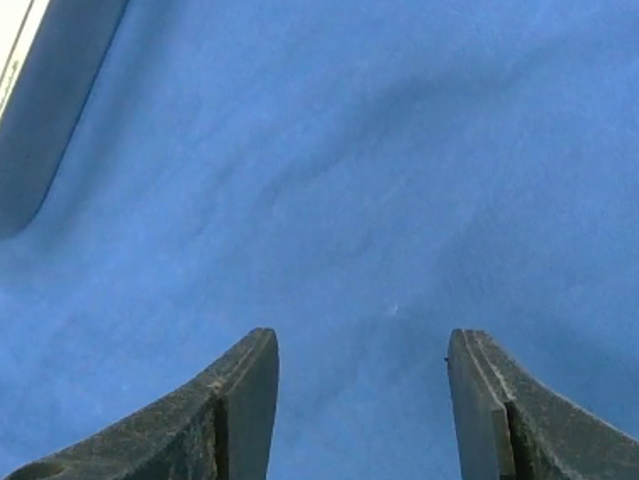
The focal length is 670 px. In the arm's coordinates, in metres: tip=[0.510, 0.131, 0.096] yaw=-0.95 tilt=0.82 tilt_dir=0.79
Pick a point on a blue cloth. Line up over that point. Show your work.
Blue cloth: at (404, 104)
Going straight down, the gripper lands at: (407, 298)
Gap right in the image ≈ 0.000 m
Gap up in the image ≈ 0.063 m
Image right, in the arm's axes = (cos(yaw), sin(yaw)) = (cos(-0.95), sin(-0.95)) = (0.582, -0.813)
Image up, in the arm's axes = (-sin(yaw), cos(yaw)) = (0.813, 0.582)
Move = gap right · image right + gap up · image up = 0.000 · (0.582, -0.813) + 0.063 · (0.813, 0.582) = (0.051, 0.037) m
Goal = tip + move = (0.510, 0.131) + (0.051, 0.037) = (0.561, 0.168) m
Distance to move = √(0.051² + 0.037²) = 0.063 m
Lined up before moving (within 0.02 m)? 0.063 ≥ 0.02, so no
